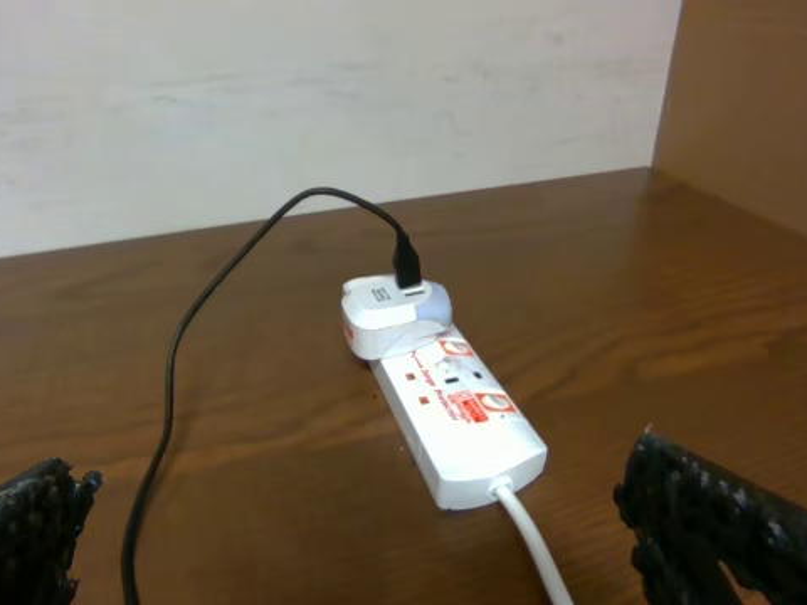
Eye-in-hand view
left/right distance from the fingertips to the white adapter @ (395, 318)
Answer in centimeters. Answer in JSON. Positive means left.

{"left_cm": -3.8}

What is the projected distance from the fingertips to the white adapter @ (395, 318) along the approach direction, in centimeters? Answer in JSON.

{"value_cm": 23.4}

